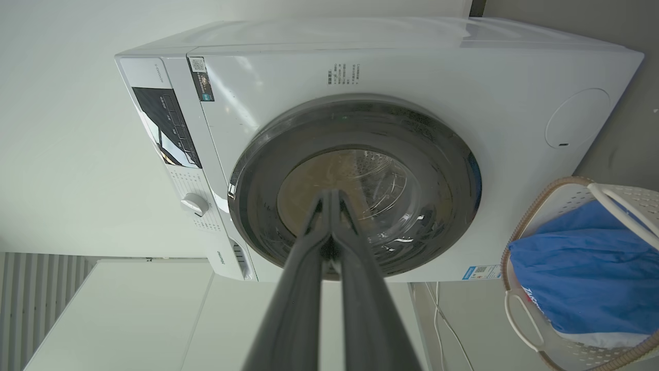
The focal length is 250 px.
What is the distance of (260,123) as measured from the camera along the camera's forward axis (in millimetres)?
418

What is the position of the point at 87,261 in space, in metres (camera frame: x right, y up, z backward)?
(-1.665, -0.544, -1.695)

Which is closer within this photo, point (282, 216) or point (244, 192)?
point (244, 192)

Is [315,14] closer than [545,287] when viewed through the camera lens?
No

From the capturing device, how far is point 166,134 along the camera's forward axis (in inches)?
17.88

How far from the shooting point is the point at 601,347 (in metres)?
0.39

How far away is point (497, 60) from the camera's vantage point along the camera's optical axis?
1.193 ft

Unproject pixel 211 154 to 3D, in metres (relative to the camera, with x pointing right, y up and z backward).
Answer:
(-0.212, 0.052, -0.463)

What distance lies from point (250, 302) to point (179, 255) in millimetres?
563

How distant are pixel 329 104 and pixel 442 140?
0.19 m

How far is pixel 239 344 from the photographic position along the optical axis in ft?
3.70

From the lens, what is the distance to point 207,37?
45.7 cm

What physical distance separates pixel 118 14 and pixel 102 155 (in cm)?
60.6

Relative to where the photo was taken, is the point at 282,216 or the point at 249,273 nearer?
the point at 282,216

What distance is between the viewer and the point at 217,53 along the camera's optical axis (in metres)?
0.36

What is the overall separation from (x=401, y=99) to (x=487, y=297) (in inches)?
31.35

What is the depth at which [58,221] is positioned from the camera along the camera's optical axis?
1329 millimetres

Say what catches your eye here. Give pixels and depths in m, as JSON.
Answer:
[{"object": "door", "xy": [444, 169], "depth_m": 0.435}]
